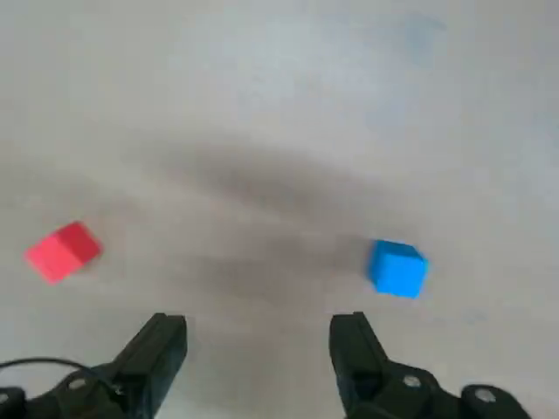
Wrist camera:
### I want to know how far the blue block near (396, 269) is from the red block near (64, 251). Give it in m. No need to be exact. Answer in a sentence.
The Euclidean distance from the blue block near (396, 269) to the red block near (64, 251) measures 0.27 meters.

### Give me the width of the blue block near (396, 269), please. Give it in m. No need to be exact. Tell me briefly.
The blue block near (396, 269) has a width of 0.05 meters.

